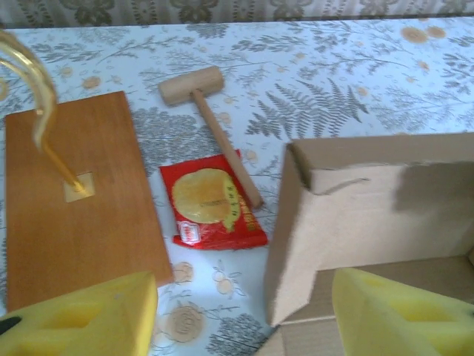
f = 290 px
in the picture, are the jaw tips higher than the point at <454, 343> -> yes
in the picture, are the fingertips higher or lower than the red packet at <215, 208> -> lower
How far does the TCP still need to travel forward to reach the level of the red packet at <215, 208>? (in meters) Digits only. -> 0.149
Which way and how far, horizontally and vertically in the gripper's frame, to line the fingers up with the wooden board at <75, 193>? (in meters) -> left 0.150, then down 0.052
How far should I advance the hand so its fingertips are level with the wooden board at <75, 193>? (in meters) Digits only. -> 0.155
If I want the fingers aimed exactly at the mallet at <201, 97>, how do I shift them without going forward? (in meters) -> left 0.045, then up 0.013
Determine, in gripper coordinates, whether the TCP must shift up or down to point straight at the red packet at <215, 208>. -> down
